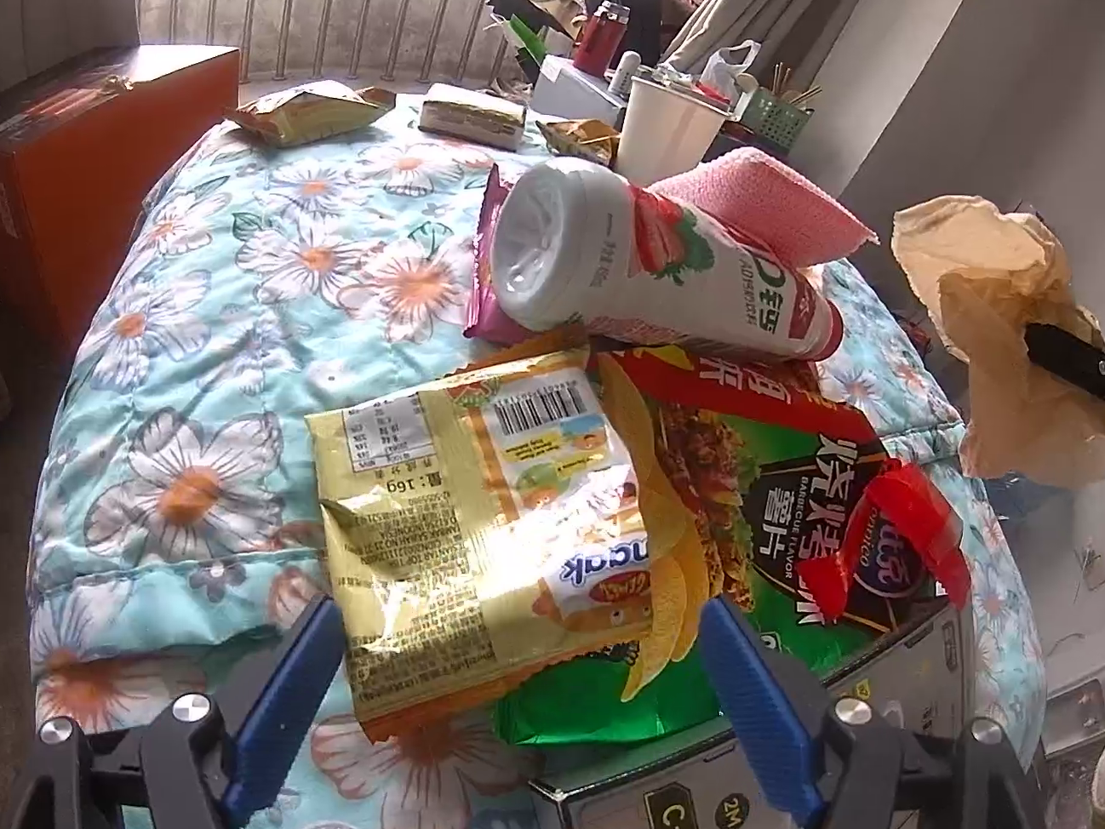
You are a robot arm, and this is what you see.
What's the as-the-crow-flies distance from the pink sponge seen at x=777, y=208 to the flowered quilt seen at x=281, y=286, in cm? Looks like 21.5 cm.
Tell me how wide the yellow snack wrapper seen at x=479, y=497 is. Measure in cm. I'd say 8.2 cm.
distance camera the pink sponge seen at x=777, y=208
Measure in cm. Looks like 18.6 cm.
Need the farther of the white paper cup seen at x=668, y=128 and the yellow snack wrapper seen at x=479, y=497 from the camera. the white paper cup
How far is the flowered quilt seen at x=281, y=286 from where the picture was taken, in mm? I'd say 195 mm.
